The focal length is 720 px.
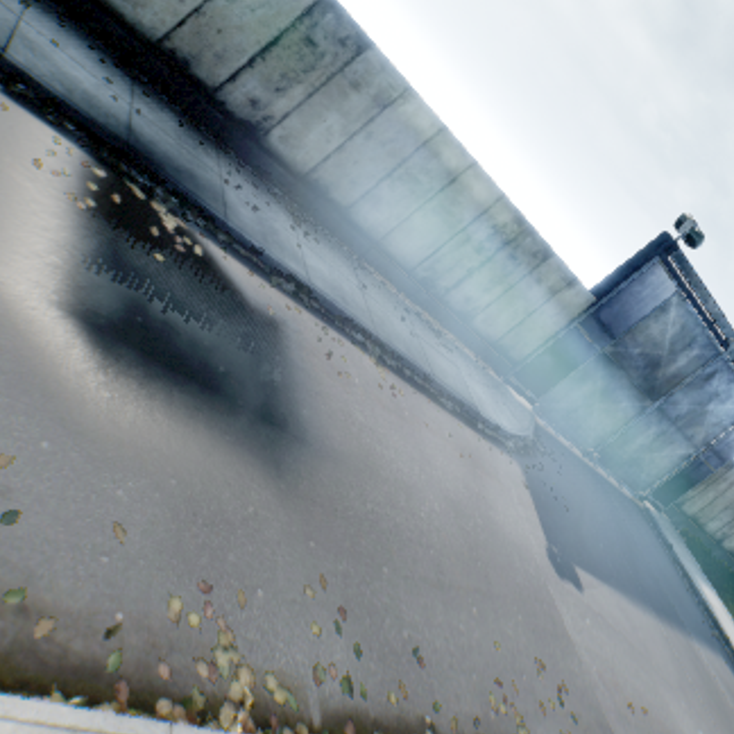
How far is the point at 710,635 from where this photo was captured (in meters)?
21.8

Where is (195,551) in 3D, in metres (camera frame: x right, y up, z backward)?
(-1.41, -1.52, -7.18)

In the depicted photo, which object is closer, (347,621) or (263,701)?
(263,701)

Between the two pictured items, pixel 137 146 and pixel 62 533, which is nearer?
pixel 62 533

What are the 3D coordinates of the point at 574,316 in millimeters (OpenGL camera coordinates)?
(5730, 1429, -19354)

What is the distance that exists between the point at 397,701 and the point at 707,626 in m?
18.0

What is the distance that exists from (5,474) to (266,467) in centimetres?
314

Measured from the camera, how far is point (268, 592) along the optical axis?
760 cm

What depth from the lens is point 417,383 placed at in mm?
14925

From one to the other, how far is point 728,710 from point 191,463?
1636 cm

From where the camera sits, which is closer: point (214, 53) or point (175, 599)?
point (175, 599)

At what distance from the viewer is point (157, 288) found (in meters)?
9.34

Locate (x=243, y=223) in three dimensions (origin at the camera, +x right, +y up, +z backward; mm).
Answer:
(-1965, 2457, -12278)

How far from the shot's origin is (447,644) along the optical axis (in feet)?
31.5

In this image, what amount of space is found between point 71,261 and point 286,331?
3.78 meters

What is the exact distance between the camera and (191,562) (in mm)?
7053

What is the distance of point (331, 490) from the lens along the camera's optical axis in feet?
31.7

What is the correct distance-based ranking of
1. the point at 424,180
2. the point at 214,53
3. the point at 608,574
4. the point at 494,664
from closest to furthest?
the point at 494,664 → the point at 214,53 → the point at 424,180 → the point at 608,574

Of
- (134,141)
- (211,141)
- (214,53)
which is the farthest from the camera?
(211,141)

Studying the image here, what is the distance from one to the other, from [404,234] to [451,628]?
351 inches

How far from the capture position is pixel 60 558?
6.05m

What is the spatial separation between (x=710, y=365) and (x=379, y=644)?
704 inches

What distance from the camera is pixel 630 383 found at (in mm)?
21995
